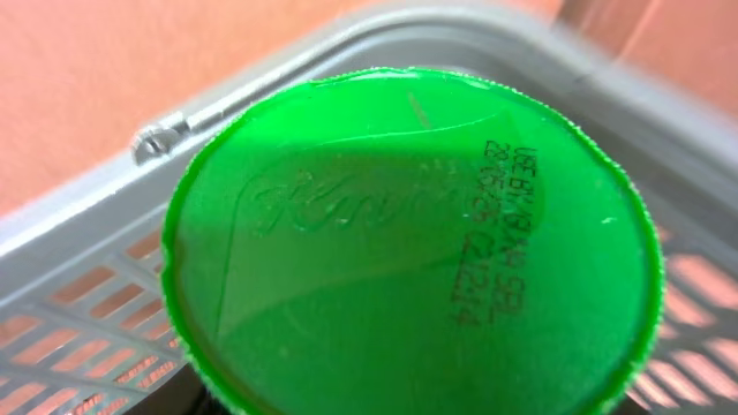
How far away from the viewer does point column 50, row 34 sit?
Somewhere near 17.8 centimeters.
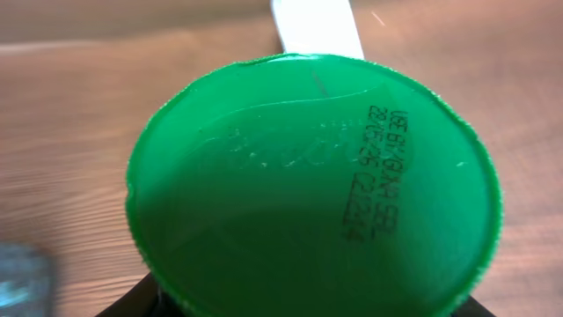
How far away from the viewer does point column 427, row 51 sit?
Somewhere near 43.0 centimeters.
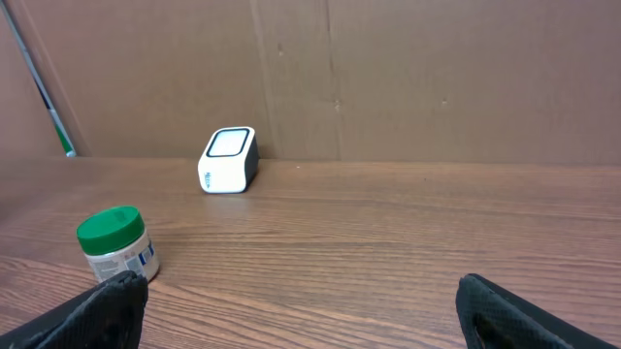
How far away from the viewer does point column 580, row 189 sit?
Somewhere near 45.2 centimeters.
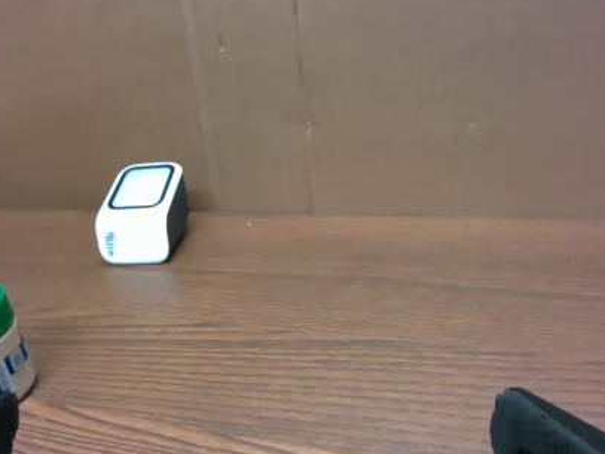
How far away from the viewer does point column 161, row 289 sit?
Somewhere near 50.7 centimeters.
